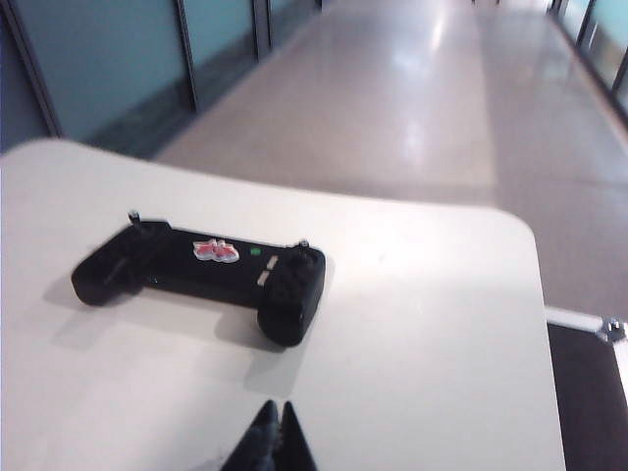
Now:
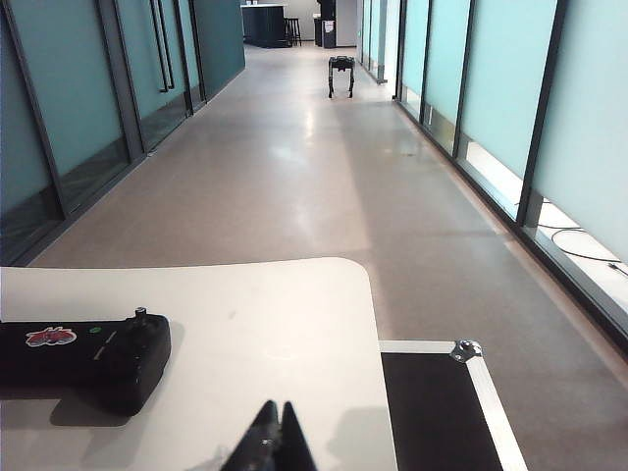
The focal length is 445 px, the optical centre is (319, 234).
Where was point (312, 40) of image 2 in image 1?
out of view
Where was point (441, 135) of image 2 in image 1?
[601, 62]
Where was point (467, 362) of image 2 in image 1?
[615, 345]
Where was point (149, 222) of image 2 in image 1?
[270, 125]
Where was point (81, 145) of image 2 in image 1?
[215, 38]
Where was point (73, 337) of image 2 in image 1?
[236, 256]
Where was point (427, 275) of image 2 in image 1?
[555, 224]
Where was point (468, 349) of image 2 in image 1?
[618, 332]
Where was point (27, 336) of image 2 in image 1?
[194, 246]
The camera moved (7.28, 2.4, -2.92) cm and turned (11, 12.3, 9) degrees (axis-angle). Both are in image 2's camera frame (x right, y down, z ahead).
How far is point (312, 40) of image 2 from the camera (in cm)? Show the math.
In image 1: out of view, so can't triangulate
Depth ≈ 784.4 cm
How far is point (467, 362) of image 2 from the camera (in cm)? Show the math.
In image 1: (615, 345)
Lens distortion: small
With the camera's turn undone = (615, 345) rotated by (-11, -12.3, -9) degrees = (523, 383)
Shift in x = 523 - 467 = 56 px
Pixels from centre = 523 - 319 = 204 px
Depth = (focal length × move right - pixels from centre × move ahead) / shift = (445 × 7.28 - 204 × (-2.92)) / 56 = (3239.6 - (-595.68)) / 56 = 3835.28 / 56 = 68.5 cm
